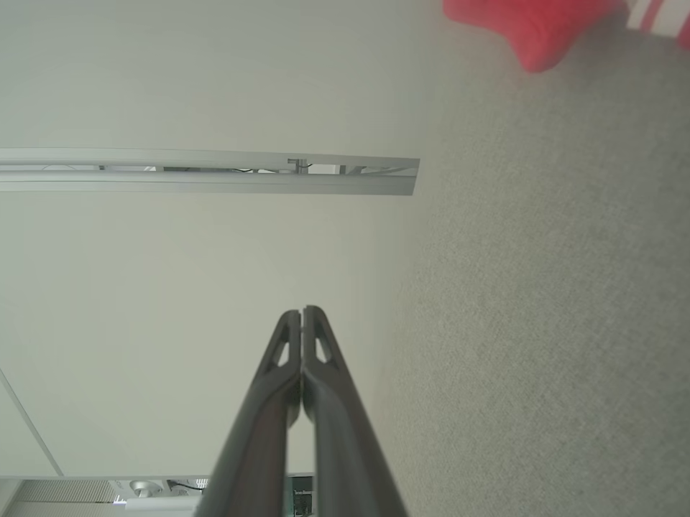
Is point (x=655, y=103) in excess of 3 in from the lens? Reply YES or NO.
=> YES
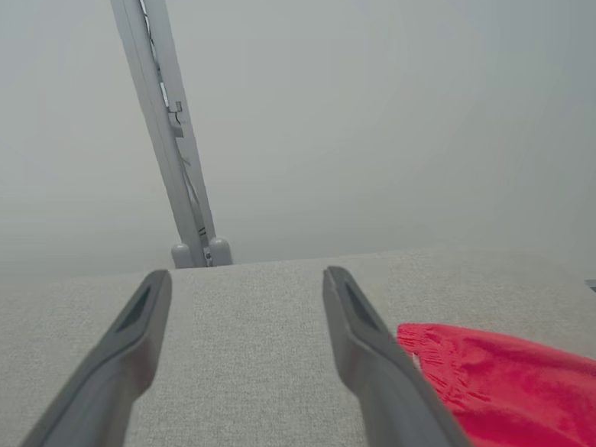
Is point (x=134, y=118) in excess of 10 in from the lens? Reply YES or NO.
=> YES
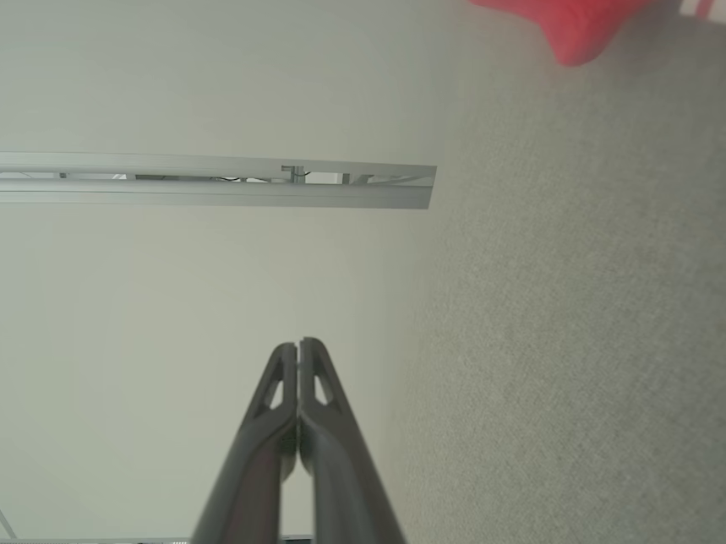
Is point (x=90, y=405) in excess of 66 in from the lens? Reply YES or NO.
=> NO
